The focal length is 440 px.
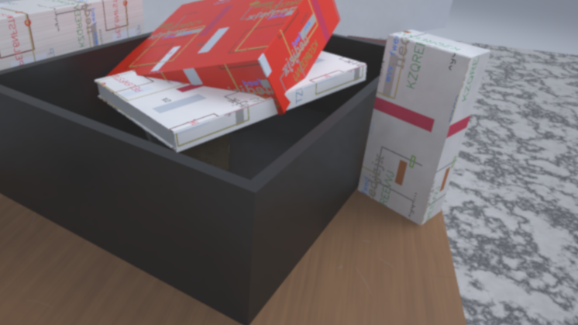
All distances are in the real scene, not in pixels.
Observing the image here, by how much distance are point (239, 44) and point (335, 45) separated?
23.6 cm

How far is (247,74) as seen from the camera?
0.399 metres

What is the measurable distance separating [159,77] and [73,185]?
143 mm

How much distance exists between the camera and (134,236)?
353mm

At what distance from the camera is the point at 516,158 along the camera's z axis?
2397mm

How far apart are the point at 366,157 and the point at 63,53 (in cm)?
34.6

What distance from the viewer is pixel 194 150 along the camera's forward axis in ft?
1.606

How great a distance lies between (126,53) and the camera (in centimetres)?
52.1

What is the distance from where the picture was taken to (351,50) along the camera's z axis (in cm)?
61.3

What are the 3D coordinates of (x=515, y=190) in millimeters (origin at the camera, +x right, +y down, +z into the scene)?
(1059, 130, 2112)

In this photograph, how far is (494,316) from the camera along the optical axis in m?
1.430

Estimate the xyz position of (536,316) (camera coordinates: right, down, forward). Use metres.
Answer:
(0.789, 0.489, 1.450)

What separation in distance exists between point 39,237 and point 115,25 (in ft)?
0.896

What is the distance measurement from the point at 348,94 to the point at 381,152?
0.202m

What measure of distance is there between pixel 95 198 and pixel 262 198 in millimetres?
160

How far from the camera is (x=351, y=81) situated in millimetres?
479

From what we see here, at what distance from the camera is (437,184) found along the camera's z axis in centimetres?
43.9

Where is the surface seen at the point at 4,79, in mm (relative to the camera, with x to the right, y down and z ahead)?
(-262, -76, 400)
